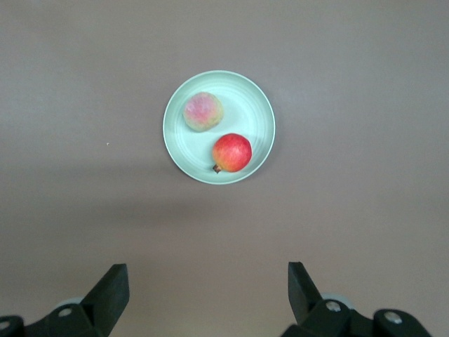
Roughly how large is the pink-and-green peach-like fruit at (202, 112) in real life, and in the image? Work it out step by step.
Physical size ≈ 7.4 cm
Opposite edges: (189, 126), (217, 98)
Size in the image = sqrt((217 - 189)^2 + (126 - 98)^2) = 40 px
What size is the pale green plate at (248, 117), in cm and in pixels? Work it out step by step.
Physical size ≈ 22.8 cm
Opposite edges: (218, 71), (218, 184)
Size in the image = 184 - 71 = 113 px
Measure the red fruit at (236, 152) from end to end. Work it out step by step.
Physical size ≈ 7.3 cm
Opposite edges: (212, 154), (251, 151)
Size in the image = sqrt((251 - 212)^2 + (154 - 151)^2) = 39 px
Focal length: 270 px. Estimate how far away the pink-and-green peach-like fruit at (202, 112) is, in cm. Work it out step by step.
Distance = focal length * physical size / size in the image = 270 * 7.4 / 40 = 50.0 cm
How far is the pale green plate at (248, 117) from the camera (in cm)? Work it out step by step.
Distance = focal length * physical size / size in the image = 270 * 22.8 / 113 = 54.5 cm
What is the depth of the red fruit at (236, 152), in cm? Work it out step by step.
Distance = focal length * physical size / size in the image = 270 * 7.3 / 39 = 50.5 cm
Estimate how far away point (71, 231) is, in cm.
60.2
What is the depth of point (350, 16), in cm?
53.5
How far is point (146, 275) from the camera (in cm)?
61.6
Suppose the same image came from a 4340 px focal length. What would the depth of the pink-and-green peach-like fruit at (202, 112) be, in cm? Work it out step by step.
Distance = focal length * physical size / size in the image = 4340 * 7.4 / 40 = 802.9 cm
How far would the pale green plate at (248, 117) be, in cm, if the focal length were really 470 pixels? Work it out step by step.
Distance = focal length * physical size / size in the image = 470 * 22.8 / 113 = 94.8 cm
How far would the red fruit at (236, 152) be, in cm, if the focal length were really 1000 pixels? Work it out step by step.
Distance = focal length * physical size / size in the image = 1000 * 7.3 / 39 = 187.2 cm
